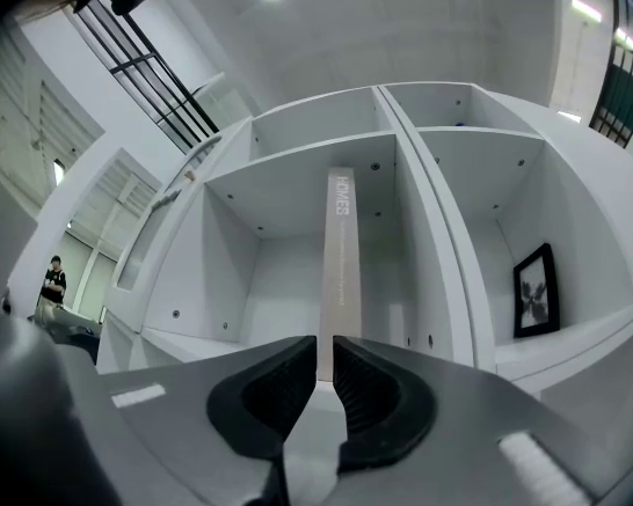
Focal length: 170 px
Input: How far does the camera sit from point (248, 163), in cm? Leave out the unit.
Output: 31.2
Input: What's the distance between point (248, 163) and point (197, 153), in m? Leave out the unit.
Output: 0.414
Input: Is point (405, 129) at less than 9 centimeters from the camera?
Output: no
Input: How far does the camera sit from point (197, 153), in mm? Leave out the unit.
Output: 522
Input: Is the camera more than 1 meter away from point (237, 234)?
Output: no
